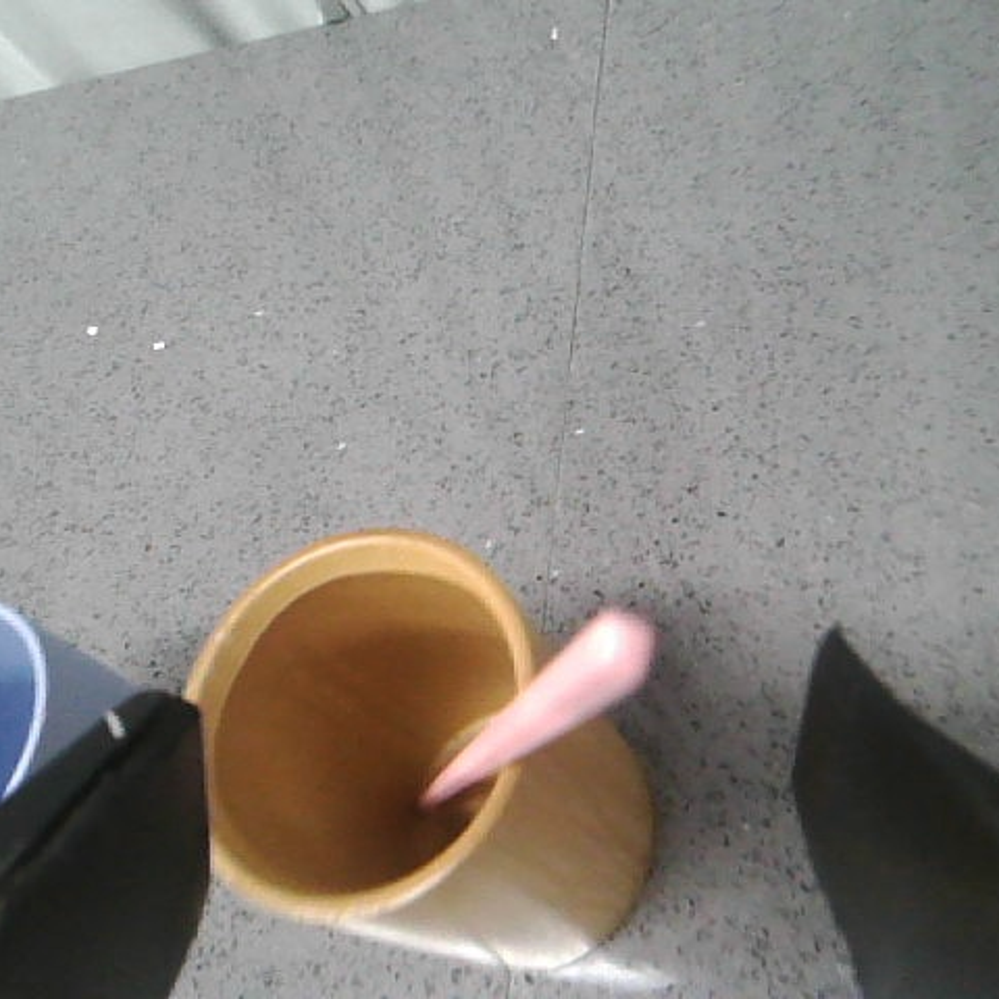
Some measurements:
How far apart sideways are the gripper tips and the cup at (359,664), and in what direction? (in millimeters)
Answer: The sideways correction needed to align the end effector with the cup at (359,664) is 34 mm left.
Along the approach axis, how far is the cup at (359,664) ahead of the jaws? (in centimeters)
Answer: In the pointing direction, the distance still to close between the jaws and the cup at (359,664) is 13.3 cm.
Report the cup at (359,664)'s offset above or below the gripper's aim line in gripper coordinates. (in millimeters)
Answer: The up/down offset of the cup at (359,664) from the tool axis, in the gripper's frame, is 68 mm down.
